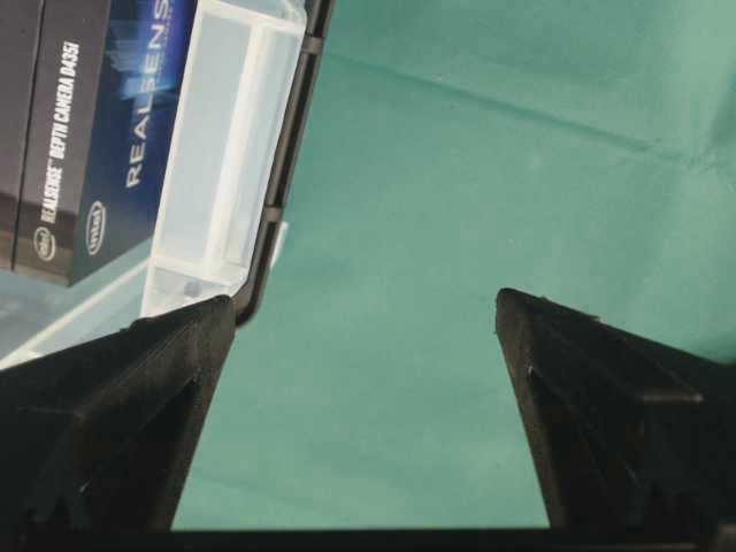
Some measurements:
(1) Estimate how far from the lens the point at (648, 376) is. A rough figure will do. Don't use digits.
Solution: four inches
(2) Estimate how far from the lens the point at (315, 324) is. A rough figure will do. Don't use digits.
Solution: fifteen inches
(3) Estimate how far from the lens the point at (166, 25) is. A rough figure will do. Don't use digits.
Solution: eleven inches
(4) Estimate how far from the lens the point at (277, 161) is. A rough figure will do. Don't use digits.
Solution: ten inches
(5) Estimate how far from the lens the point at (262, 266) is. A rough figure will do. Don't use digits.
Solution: eleven inches
